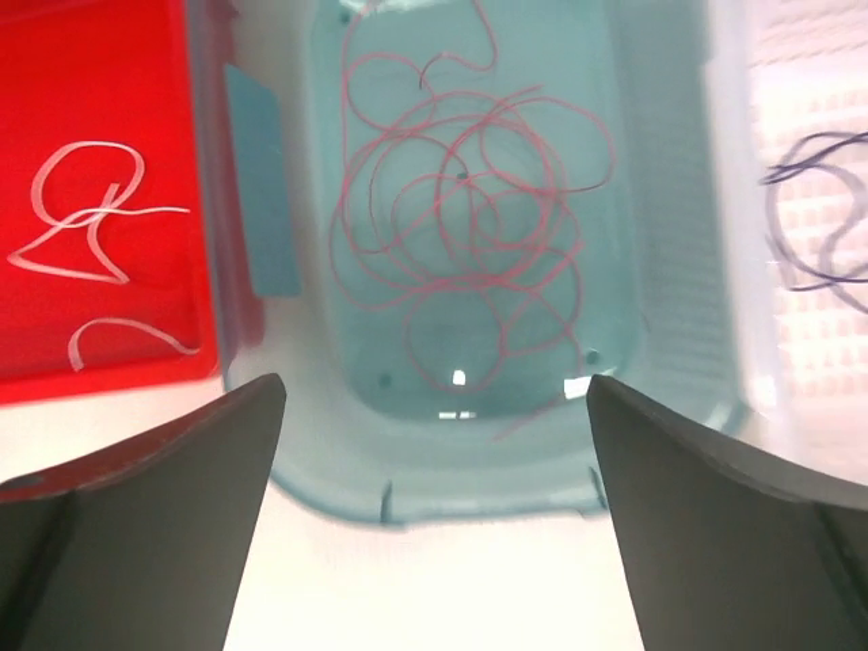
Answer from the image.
Q1. Would you say the white basket near (794, 82) is less than 22 cm from the gripper's fingertips?
A1. no

Q2. Along the approach vector, what's the offset from the TCP to the red tray near (137, 82)?
A2. 28.6 cm

Q3. To get my fingers lined up with the red tray near (137, 82), which way and how far do I move sideways?
A3. left 20.7 cm

